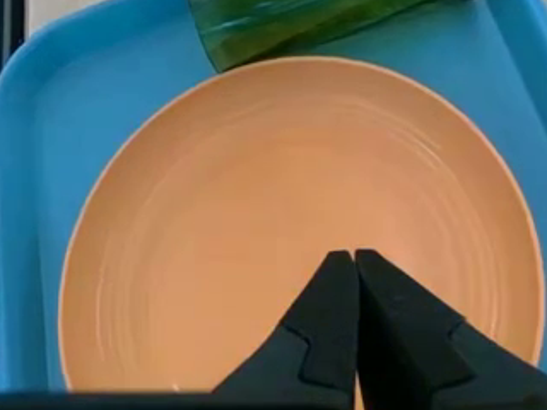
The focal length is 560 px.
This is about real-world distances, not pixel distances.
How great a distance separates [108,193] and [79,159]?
0.07 m

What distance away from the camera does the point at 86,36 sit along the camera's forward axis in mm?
404

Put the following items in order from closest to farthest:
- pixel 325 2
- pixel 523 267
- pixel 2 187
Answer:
pixel 523 267
pixel 325 2
pixel 2 187

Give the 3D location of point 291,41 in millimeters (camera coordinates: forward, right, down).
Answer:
(324, 11, -96)

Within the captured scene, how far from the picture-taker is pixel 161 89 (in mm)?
380

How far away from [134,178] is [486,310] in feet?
0.69

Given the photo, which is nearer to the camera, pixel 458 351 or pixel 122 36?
pixel 458 351

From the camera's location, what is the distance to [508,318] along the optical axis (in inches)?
10.01

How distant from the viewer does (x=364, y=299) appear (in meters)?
0.09

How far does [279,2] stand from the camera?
30.6 centimetres

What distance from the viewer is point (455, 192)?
289 mm

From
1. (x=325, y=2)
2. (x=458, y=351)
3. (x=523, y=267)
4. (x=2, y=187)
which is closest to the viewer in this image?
(x=458, y=351)

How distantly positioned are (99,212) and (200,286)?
0.07 meters

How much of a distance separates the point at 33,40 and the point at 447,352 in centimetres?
41.0

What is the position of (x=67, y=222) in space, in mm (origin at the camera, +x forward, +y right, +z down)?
(372, -134, 11)

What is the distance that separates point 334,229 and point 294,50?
0.363ft

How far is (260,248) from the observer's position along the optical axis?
1.047ft

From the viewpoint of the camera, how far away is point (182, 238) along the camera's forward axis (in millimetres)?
336

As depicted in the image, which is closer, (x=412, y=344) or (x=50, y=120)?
(x=412, y=344)

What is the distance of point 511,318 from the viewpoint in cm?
25.3

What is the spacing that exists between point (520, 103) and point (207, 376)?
0.23 metres

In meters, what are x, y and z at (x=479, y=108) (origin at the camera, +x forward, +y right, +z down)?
(0.309, 0.117, -0.055)

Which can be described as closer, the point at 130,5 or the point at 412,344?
the point at 412,344
